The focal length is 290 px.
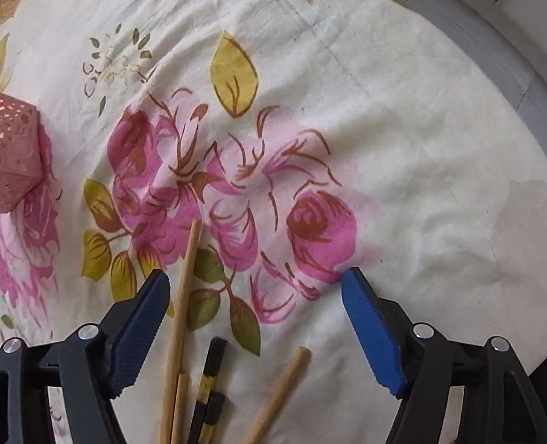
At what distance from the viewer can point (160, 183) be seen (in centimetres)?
13.5

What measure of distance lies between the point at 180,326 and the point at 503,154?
18.2 centimetres

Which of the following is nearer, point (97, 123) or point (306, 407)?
point (306, 407)

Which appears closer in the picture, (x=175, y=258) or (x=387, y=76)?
(x=387, y=76)

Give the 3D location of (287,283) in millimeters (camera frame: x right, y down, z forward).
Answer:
(6, 28, 128)

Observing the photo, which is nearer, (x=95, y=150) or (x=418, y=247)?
(x=418, y=247)

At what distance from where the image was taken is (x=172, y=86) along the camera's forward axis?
0.137m

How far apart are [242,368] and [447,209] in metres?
0.122

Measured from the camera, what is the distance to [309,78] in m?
0.123

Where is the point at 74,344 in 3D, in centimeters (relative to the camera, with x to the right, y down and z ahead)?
(-5.6, 3.7, 6.3)

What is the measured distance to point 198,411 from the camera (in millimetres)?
132

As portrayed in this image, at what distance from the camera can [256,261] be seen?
0.130m

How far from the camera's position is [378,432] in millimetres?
118

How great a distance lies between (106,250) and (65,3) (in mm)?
243

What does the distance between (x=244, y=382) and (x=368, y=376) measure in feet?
0.202

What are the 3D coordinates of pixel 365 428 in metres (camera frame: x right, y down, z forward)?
(0.050, 0.110, 0.120)

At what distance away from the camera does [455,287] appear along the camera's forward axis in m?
0.113

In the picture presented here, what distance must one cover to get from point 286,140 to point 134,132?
0.276 feet

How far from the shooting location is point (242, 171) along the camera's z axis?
0.425 ft

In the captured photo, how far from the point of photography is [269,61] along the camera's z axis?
12.7cm

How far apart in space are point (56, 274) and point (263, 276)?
14.5cm
